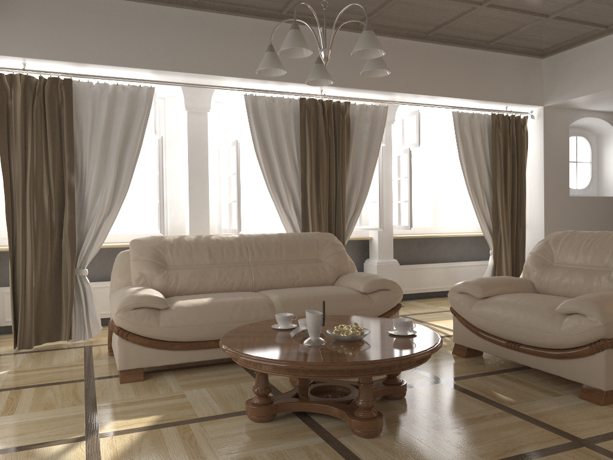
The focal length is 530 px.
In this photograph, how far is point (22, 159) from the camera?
13.8 ft

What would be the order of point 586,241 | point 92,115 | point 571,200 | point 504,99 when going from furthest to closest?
point 571,200
point 504,99
point 92,115
point 586,241

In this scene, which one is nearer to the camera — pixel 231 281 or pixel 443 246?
pixel 231 281

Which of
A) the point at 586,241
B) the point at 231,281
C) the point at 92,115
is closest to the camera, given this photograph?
the point at 586,241

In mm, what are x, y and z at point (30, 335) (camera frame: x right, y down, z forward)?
(-2197, 837, 4231)

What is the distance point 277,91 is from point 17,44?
7.17ft

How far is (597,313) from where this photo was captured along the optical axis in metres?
2.80

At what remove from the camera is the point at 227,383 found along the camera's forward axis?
10.8 feet

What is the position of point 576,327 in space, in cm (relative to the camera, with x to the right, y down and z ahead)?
(147, 53, 289)

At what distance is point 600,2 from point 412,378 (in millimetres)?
3796

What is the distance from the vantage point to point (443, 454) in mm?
2250

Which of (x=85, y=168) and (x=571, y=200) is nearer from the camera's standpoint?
(x=85, y=168)

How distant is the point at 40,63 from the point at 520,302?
404cm

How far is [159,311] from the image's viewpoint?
11.3ft

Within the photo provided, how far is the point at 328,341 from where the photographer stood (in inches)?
105

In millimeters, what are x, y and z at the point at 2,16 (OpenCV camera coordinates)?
(-2330, -1637, 4072)

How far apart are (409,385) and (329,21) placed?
3463mm

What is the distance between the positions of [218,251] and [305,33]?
91.6 inches

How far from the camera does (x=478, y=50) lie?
5859 mm

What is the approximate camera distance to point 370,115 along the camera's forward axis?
551 centimetres

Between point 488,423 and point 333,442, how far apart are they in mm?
791

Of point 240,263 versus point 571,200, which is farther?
point 571,200

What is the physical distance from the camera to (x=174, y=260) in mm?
4023
